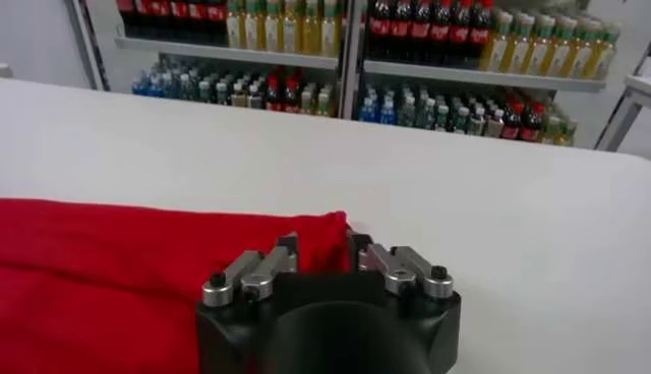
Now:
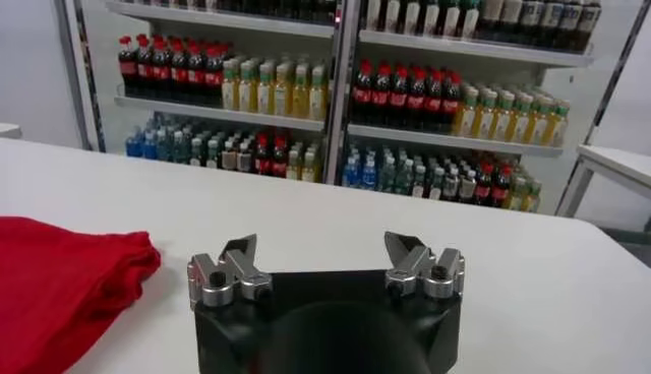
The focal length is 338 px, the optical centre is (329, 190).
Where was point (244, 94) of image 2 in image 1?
[251, 29]
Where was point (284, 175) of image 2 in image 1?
hidden
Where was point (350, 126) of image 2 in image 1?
[366, 63]
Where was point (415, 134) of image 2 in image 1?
[438, 70]
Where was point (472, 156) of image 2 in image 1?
[500, 94]
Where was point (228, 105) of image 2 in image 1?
[234, 43]
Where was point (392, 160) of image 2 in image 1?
[412, 100]
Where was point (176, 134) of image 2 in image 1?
[182, 77]
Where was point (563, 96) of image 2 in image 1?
[612, 19]
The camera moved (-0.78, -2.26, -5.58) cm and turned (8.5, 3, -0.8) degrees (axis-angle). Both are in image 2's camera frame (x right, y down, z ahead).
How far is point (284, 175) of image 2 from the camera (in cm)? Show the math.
Same point in image 1: hidden, so can't triangulate
Depth ≈ 150.2 cm
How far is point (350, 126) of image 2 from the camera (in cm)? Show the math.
Same point in image 1: (366, 63)
Lens distortion: small
Without the rotation = (366, 63) rotated by (-8.5, -3, 0.8) degrees = (348, 118)
Disparity in y = 118 - 126 = -8 px, too small to triangulate
Depth ≈ 136.7 cm
